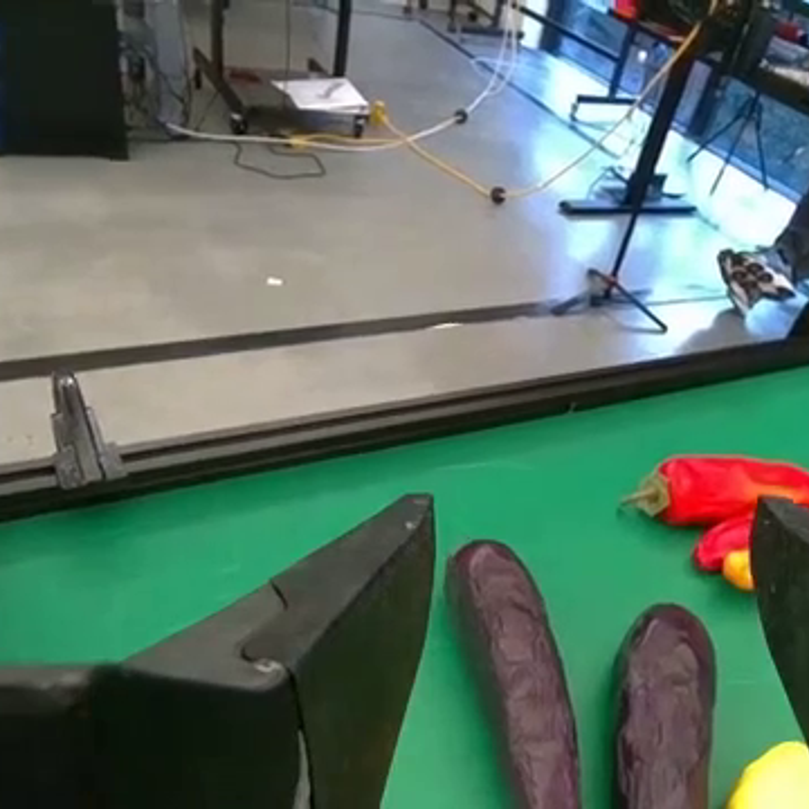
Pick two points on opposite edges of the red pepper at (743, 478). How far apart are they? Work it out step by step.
Actual span ≈ 3.3 cm
Edges: (743, 457), (743, 513)
Apparent span = 513 - 457 = 56 px
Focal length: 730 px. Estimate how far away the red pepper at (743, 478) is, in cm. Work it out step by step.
Distance from the camera = focal length × actual span / apparent span = 730 × 3.3 / 56 = 43.0 cm
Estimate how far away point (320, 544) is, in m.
0.349
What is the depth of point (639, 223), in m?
2.742
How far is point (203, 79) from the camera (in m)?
2.759
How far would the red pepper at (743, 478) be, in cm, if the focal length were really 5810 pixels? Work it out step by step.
Distance from the camera = focal length × actual span / apparent span = 5810 × 3.3 / 56 = 342.4 cm
